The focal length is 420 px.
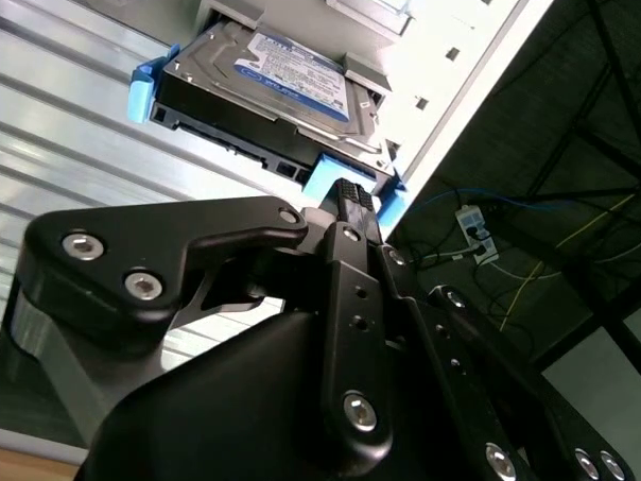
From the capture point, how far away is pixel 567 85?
3.580 ft

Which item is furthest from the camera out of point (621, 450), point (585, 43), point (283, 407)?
point (621, 450)

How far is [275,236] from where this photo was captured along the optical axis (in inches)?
4.16

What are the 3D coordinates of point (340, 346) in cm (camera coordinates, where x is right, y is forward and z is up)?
(0.4, 7.5, -1.9)

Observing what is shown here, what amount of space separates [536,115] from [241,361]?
1.280 metres

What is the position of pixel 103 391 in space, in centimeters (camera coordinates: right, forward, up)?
(-3.3, 6.4, -2.3)

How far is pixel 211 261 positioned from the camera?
0.095m

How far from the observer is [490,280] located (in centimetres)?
146.5

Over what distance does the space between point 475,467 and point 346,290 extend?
0.134ft

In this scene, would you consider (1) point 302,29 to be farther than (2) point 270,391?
Yes

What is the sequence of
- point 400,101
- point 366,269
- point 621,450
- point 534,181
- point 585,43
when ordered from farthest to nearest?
point 621,450, point 534,181, point 585,43, point 400,101, point 366,269

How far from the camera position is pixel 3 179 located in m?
0.354

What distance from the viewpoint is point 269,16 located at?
0.275 metres

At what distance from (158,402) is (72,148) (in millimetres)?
344

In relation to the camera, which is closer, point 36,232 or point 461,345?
point 36,232

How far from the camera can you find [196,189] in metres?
0.359

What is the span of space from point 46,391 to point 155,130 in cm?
28.6

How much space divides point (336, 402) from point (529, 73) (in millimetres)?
1238

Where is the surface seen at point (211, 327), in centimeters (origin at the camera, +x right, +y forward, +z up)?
(-11.8, 45.7, -9.5)

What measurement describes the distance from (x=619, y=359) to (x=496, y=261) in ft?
1.770

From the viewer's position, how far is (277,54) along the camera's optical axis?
23.3 cm

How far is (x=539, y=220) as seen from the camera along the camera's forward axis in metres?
1.320

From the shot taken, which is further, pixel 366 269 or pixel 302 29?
pixel 302 29
